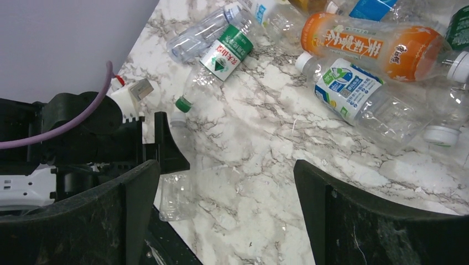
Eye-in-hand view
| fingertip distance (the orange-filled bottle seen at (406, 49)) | 258 mm. |
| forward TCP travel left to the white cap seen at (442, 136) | 90 mm. |
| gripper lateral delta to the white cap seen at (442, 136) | Right 248 mm. |
